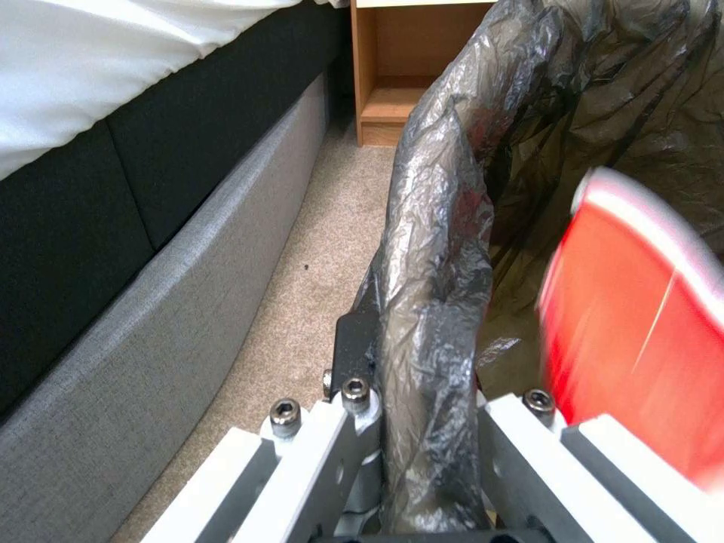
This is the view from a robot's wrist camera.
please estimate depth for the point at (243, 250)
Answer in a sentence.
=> The point at (243, 250) has a depth from the camera of 57.7 centimeters.
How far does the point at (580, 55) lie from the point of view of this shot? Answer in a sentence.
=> In this image, the depth of the point at (580, 55) is roughly 16.9 centimeters.
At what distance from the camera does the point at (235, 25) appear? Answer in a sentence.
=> The camera is separated from the point at (235, 25) by 52.5 centimeters.
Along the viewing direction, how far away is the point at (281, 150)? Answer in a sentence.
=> The distance from the camera to the point at (281, 150) comes out to 70.7 centimeters.
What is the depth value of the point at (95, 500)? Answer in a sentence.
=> From the lens, the point at (95, 500) is about 39.8 centimeters away.
